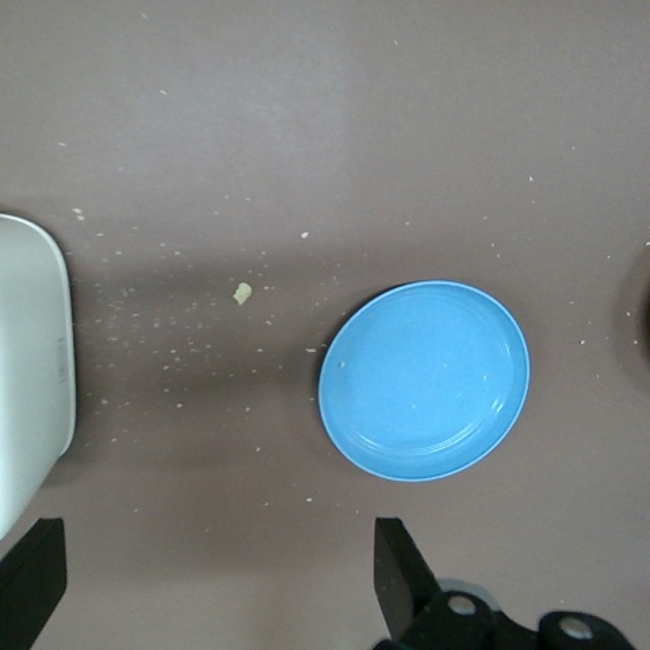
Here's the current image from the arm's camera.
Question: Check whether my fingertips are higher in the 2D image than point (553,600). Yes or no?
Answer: Yes

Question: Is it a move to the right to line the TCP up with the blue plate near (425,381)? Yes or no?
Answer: Yes

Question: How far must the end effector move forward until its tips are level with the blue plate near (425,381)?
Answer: Approx. 13.4 in

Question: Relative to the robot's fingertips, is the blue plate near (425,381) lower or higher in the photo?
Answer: Higher

